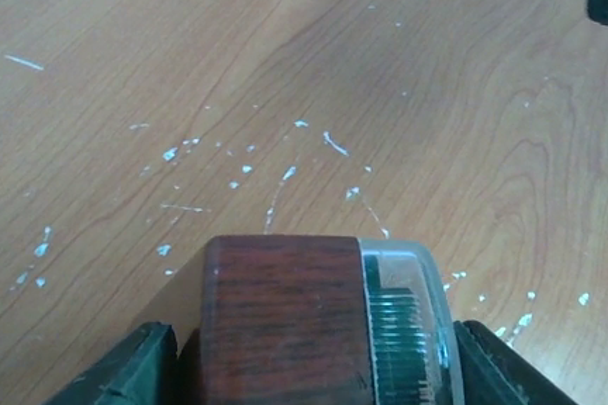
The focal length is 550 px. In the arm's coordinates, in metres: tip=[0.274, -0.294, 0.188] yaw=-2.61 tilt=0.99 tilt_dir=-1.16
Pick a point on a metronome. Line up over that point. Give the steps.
Metronome: pixel (279, 357)
Going straight down, the gripper lands at: (310, 356)
Offset right in the picture ≈ -0.008 m
Offset up in the picture ≈ -0.003 m
Picture right, in the arm's axes = (cos(yaw), sin(yaw)) = (cos(-2.61), sin(-2.61)) = (-0.862, -0.507)
Picture up, in the arm's axes = (-sin(yaw), cos(yaw)) = (0.507, -0.862)
Move = offset right * picture right + offset up * picture up = -0.008 * (-0.862, -0.507) + (-0.003) * (0.507, -0.862) = (0.005, 0.007) m
Target = tip + move = (0.274, -0.294) + (0.005, 0.007) = (0.279, -0.287) m
Distance to move = sqrt(0.005^2 + 0.007^2) = 0.009 m
Already lined up (within 0.02 m)? 0.009 < 0.02, so yes
